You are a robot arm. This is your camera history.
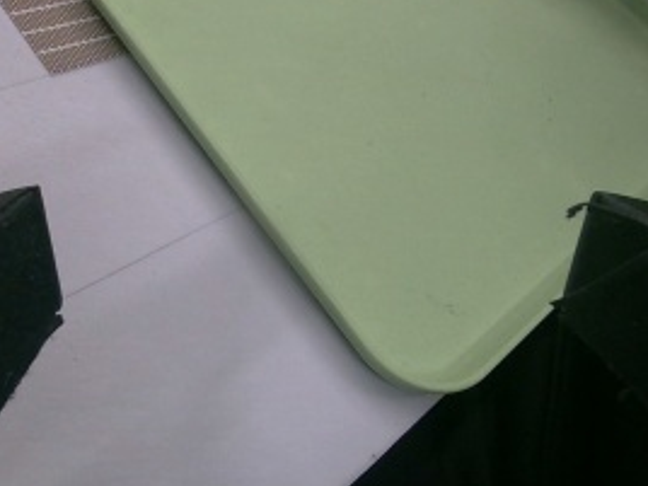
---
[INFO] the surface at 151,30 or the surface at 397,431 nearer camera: The surface at 397,431
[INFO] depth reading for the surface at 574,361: 0.242 m
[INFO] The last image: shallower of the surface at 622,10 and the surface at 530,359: The surface at 530,359
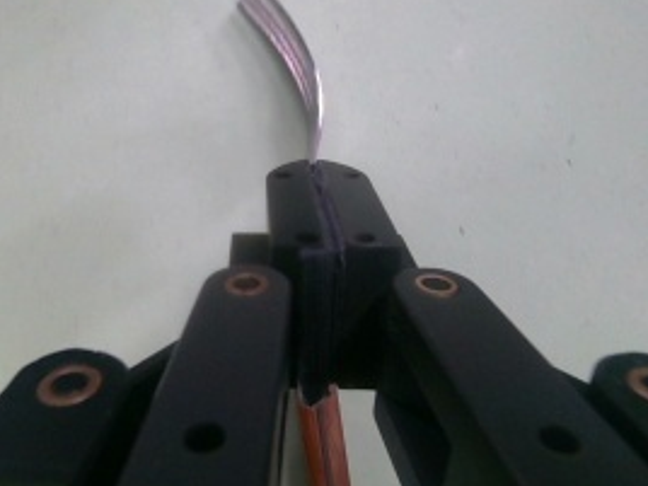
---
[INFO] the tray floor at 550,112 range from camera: 0.183 m
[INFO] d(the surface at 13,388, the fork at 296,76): 0.120 m
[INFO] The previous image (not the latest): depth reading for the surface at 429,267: 0.231 m
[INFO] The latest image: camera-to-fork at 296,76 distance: 0.155 m
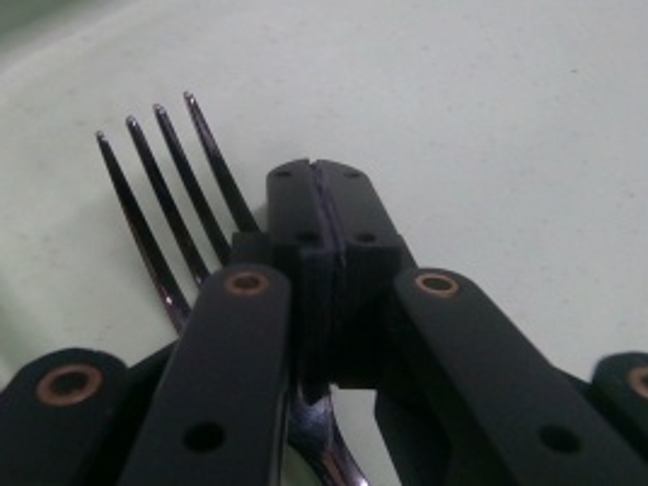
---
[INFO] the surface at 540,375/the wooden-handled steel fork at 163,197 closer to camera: The surface at 540,375
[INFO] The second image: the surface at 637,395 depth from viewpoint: 0.066 m
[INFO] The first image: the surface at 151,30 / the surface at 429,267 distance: 0.166 m
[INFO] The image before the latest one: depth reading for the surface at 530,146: 0.178 m
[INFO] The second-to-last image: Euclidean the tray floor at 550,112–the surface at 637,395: 0.138 m
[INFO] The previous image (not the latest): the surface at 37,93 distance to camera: 0.130 m
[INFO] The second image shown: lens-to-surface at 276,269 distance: 0.088 m
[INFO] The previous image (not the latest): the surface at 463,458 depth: 0.061 m
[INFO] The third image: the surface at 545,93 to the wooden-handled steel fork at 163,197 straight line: 0.097 m
